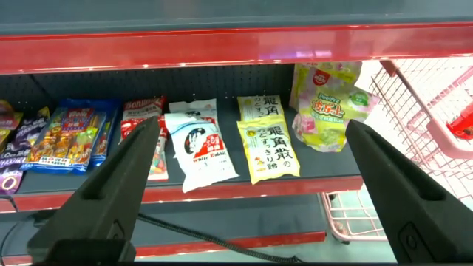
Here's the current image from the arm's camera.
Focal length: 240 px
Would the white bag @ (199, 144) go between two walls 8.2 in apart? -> yes
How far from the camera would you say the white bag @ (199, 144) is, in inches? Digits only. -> 22.8
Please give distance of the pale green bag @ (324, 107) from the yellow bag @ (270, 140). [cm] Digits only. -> 15.5
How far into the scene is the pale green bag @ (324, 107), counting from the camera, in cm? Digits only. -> 55.6
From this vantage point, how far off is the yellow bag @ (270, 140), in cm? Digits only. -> 62.3
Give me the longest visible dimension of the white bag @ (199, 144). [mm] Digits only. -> 176
